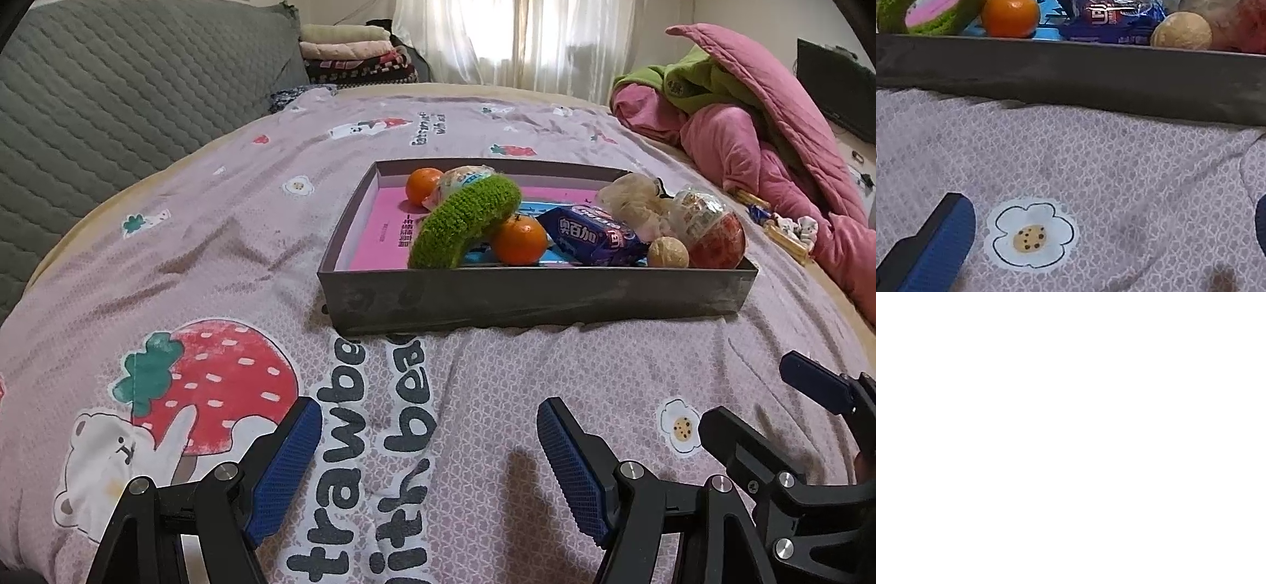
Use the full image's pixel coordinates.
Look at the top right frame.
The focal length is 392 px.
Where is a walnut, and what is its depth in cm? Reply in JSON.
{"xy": [1182, 30], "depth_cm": 19.5}
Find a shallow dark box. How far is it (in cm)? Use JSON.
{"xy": [1083, 78], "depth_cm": 18.8}
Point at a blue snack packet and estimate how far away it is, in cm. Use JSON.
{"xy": [1111, 9], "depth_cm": 21.9}
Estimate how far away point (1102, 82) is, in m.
0.187
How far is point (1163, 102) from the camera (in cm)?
18.8
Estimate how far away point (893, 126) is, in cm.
18.7
